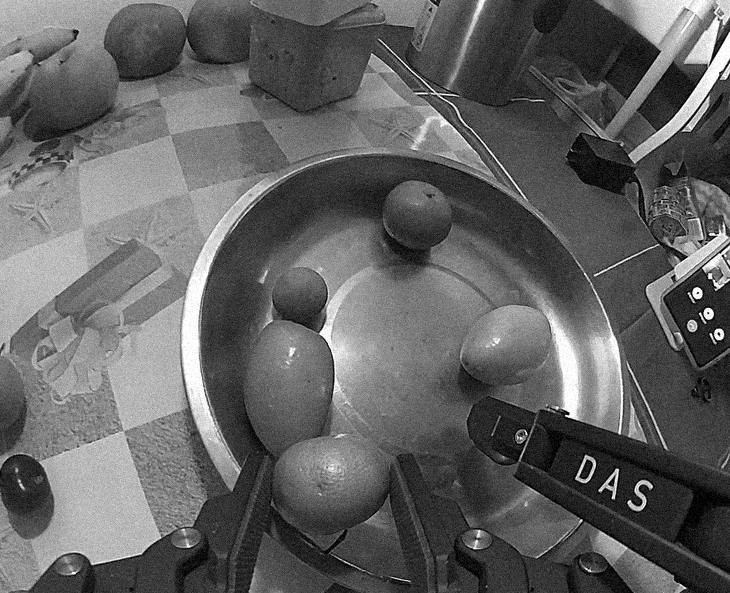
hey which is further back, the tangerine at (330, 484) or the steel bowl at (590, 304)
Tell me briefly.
The steel bowl, I'd say.
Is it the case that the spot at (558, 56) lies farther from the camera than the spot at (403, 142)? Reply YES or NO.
YES
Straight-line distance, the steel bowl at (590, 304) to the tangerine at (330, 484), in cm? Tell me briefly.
Roughly 19.8 centimetres in a straight line.
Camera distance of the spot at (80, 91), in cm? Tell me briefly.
20.1 centimetres from the camera.
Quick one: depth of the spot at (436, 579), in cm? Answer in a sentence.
It's roughly 6.2 centimetres from the lens.
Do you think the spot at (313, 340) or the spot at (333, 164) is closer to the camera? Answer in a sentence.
The spot at (313, 340) is closer.
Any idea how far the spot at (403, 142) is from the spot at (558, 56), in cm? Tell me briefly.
Roughly 40.4 centimetres.
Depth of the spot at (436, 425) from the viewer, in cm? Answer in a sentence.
It's about 18.6 centimetres away.
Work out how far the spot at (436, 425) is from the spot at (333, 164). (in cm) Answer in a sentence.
That's roughly 14.7 centimetres.
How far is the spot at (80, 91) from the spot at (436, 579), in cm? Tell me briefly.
Looks like 32.4 centimetres.
